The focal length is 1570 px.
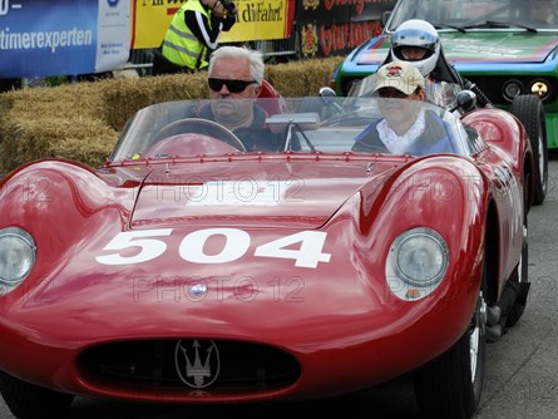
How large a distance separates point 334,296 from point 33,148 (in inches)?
268

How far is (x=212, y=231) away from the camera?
520cm

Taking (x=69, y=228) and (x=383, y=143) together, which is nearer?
(x=69, y=228)

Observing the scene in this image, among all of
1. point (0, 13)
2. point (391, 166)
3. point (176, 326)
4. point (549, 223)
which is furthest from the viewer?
point (0, 13)

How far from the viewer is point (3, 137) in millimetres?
12014

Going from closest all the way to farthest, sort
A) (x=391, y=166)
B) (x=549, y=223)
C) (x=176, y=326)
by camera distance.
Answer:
(x=176, y=326) < (x=391, y=166) < (x=549, y=223)

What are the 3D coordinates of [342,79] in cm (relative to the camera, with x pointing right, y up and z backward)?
(53, 107, -1296)

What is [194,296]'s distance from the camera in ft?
15.7

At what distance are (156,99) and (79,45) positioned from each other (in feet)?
4.14

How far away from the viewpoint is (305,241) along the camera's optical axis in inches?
201

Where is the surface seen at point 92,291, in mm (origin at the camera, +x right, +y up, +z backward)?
(-587, -258, -4916)

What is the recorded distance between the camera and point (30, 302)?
4.94m

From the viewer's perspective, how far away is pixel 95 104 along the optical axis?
1322 cm

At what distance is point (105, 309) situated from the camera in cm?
481

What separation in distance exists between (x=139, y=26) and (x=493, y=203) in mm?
11006

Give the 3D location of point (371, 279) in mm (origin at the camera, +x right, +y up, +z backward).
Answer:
(292, -219, -4941)

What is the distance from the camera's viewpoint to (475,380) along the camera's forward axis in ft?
17.5

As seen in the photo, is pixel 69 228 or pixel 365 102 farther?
pixel 365 102

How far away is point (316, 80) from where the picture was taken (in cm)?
1750

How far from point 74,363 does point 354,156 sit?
1.74 meters

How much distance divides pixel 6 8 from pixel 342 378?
9.84 meters

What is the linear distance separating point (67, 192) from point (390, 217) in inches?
45.9

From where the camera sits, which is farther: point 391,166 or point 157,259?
point 391,166
